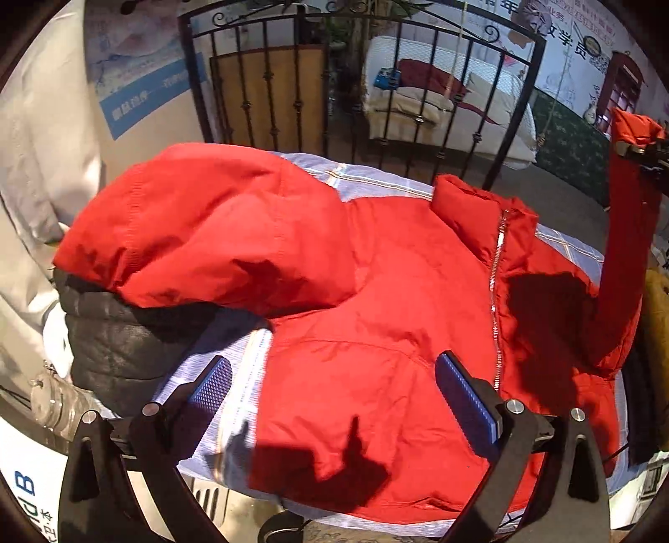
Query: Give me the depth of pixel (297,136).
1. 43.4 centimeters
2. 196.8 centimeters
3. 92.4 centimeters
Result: 3.
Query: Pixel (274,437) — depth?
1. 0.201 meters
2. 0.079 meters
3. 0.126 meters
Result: 1.
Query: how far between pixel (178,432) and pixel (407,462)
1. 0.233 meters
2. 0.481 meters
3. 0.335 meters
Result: 1.
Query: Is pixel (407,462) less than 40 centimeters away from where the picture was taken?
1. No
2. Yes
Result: 2.
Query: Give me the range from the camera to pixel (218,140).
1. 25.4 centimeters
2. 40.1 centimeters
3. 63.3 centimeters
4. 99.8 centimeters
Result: 4.
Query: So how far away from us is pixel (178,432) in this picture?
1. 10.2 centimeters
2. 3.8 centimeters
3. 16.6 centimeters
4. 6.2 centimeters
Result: 4.
